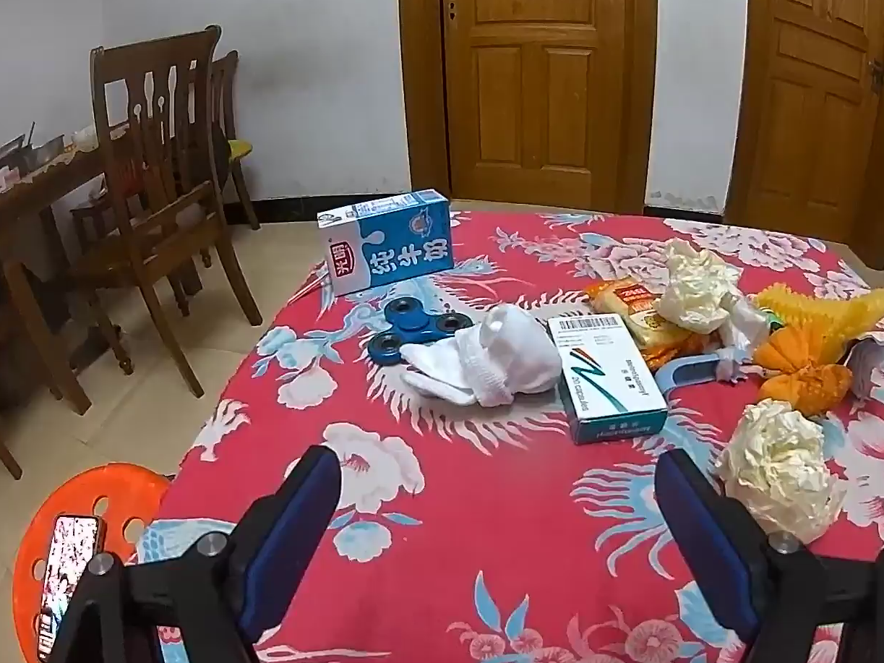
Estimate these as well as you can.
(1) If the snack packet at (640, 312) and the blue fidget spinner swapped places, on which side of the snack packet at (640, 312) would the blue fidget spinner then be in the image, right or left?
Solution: Right.
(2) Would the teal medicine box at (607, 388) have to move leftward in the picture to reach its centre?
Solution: Yes.
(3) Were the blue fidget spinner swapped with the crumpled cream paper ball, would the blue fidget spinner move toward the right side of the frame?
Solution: Yes.
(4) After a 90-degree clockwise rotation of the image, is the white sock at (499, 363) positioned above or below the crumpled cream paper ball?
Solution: Above.
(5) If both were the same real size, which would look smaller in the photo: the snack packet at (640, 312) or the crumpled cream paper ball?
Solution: The snack packet.
